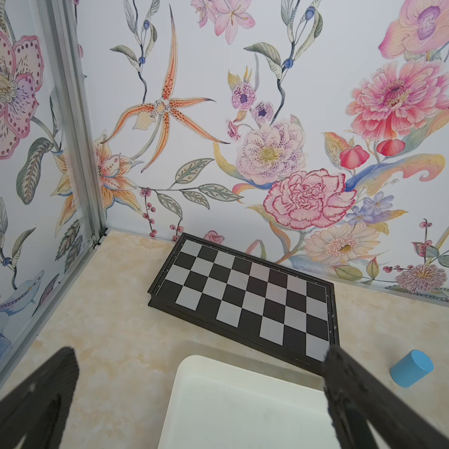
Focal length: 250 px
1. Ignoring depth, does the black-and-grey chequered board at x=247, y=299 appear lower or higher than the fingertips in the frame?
higher
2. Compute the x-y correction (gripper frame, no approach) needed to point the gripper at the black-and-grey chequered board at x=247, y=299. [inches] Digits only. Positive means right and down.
[3.1, 8.9]
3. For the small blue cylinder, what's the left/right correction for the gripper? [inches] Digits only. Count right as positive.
12.2
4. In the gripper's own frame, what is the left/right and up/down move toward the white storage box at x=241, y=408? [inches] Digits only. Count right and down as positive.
[2.1, 11.2]
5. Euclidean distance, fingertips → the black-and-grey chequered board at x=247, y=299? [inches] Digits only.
14.1
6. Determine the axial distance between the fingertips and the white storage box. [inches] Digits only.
5.3
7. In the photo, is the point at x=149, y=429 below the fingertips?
yes
